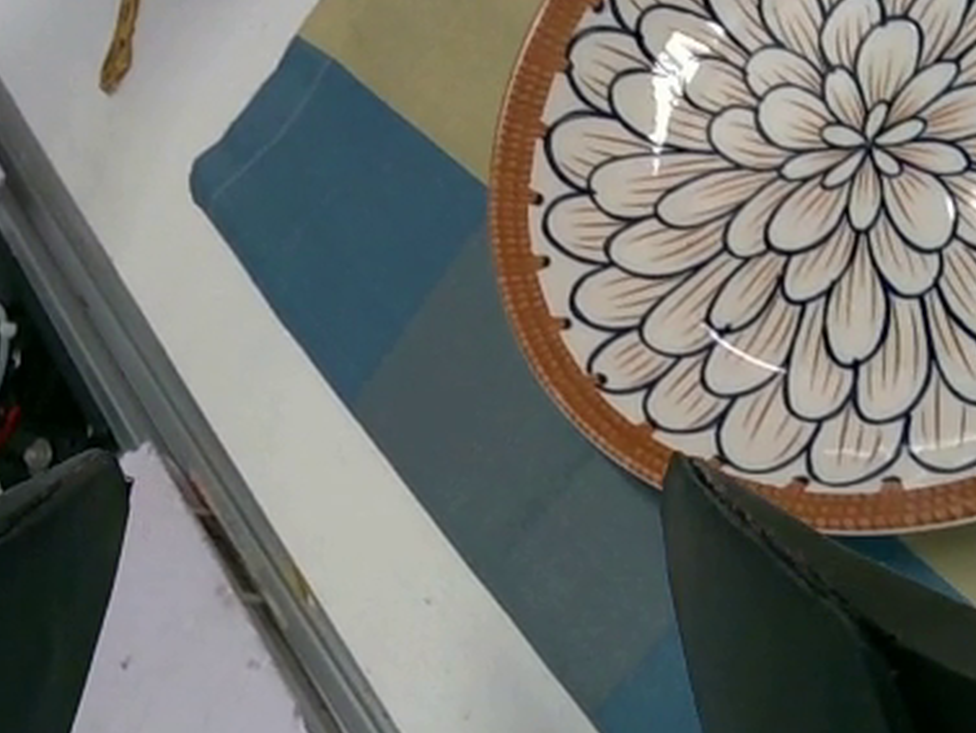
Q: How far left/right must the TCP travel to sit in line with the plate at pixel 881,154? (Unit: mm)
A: Right 121 millimeters.
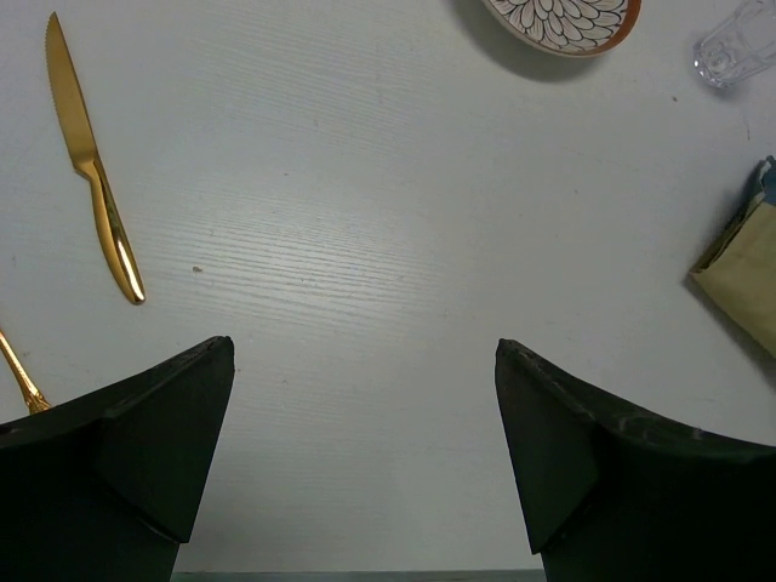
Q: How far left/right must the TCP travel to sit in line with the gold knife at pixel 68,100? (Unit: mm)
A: Left 216 millimeters.
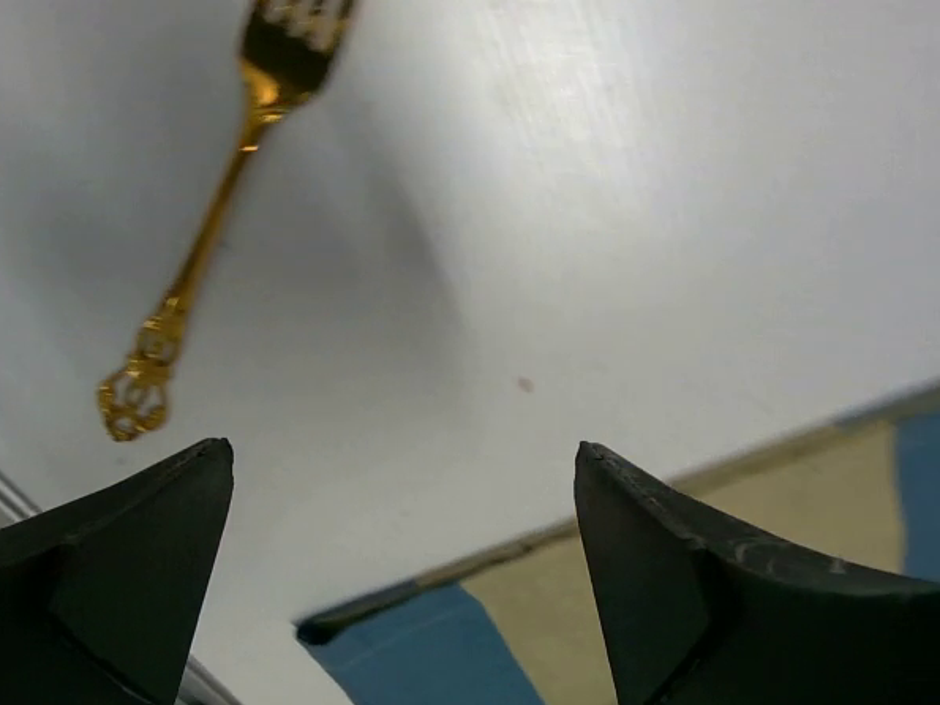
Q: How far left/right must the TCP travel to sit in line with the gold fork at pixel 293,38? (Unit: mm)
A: Left 33 millimeters.
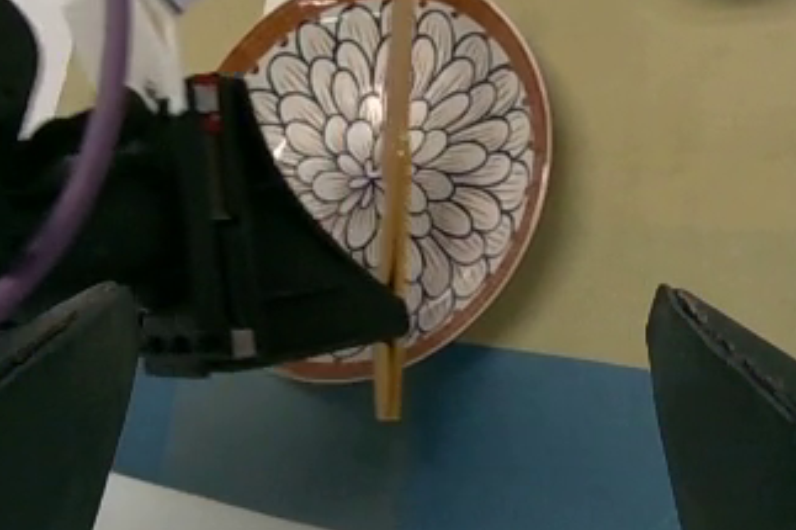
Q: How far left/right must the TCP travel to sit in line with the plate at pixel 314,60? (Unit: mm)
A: Left 58 millimeters.
